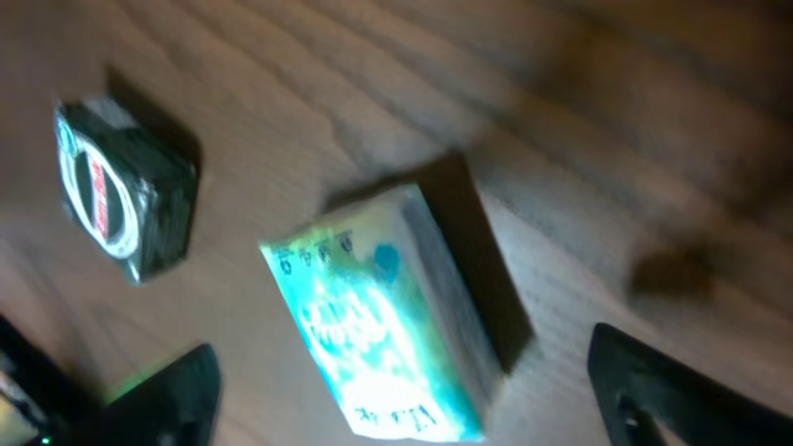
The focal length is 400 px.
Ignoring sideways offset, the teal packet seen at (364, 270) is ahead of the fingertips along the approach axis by 2 centimetres.
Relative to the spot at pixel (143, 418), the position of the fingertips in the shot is higher.
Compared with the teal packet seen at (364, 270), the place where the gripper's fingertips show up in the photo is lower.
